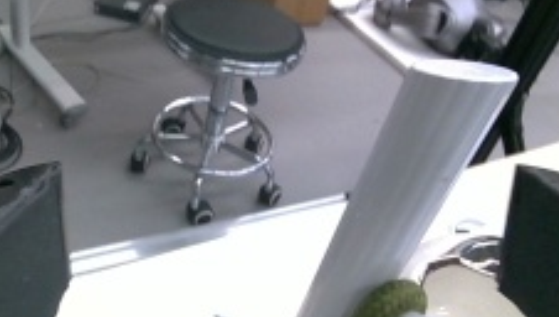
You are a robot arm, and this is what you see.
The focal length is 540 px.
The white post at (399, 229) lies at roughly 12.8 cm from the camera.
In the real scene, the white post at (399, 229) and the surface at (431, 186) are separated by 1.4 cm, point to point.
The surface at (483, 117) is at a depth of 11.1 cm.
The surface at (436, 117) and the surface at (483, 117) are 0.9 cm apart.
In terms of distance to the camera, between the surface at (283, 273) and the surface at (431, 186) the larger belongs to the surface at (283, 273).
The range from the camera to the surface at (372, 130) is 182.2 cm.
Relative to the camera, the surface at (100, 1) sits at a depth of 200.3 cm.
The z-distance from the camera to the surface at (154, 224) is 125.4 cm.
